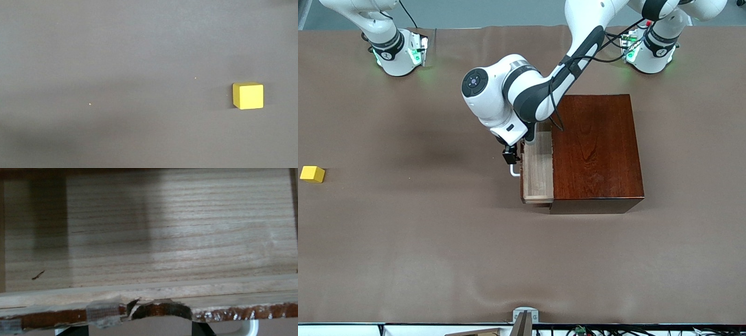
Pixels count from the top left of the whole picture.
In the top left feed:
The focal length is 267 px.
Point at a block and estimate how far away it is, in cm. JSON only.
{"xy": [248, 96], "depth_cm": 55.3}
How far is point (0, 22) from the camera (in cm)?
58.5
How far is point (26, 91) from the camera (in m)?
0.608
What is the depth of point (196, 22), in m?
0.580
